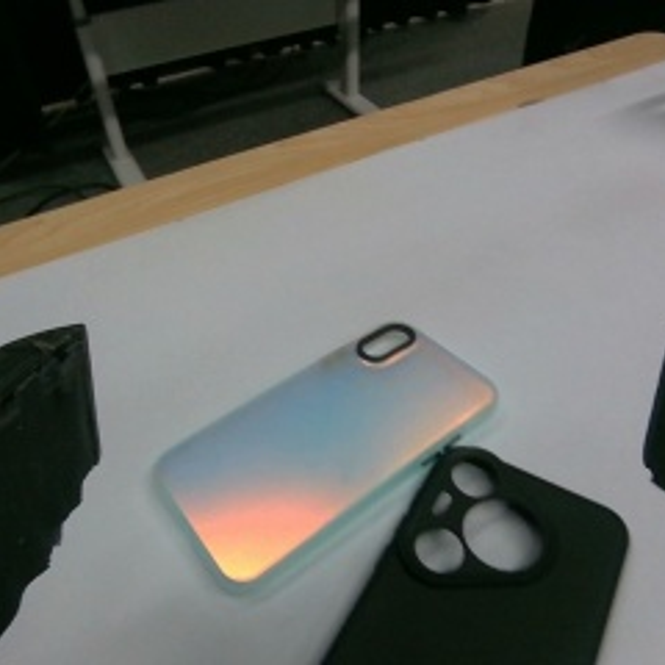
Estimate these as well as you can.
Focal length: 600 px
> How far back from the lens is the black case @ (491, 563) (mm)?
226 mm
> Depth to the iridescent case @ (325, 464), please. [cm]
26.0 cm
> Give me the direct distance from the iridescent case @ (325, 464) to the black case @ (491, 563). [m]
0.077 m
